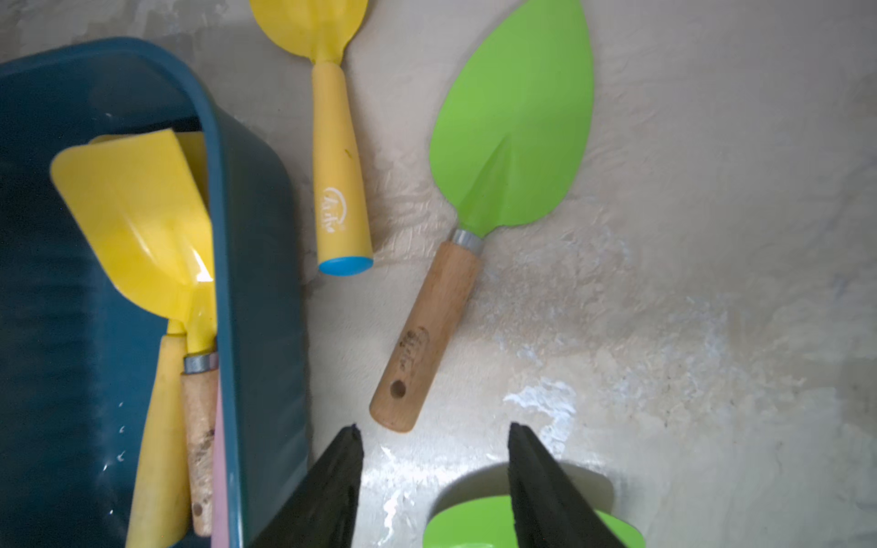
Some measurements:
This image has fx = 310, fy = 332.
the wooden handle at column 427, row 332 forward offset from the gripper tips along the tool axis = 5 centimeters
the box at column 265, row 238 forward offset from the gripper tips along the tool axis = 7 centimeters
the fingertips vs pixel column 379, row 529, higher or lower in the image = higher
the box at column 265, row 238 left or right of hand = left
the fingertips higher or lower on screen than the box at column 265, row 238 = lower
